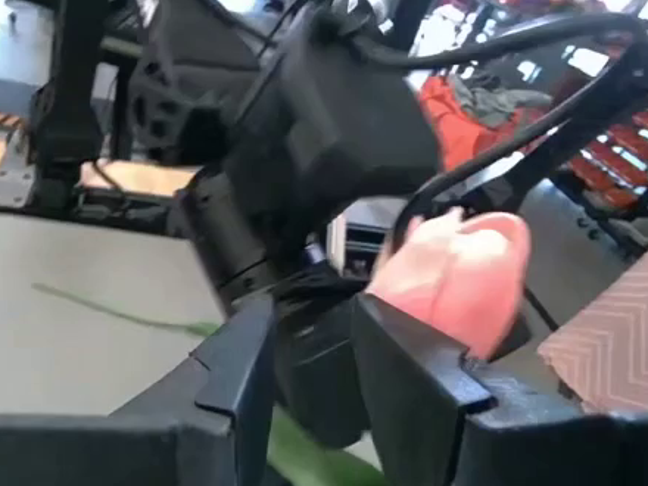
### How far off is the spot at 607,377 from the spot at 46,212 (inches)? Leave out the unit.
81.8

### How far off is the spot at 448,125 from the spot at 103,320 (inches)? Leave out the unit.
96.2

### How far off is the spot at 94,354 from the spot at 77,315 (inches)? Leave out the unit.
2.0

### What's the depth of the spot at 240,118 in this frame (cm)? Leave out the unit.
20.8

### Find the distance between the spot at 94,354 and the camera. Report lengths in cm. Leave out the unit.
45.4

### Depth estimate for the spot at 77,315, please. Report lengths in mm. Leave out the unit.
477

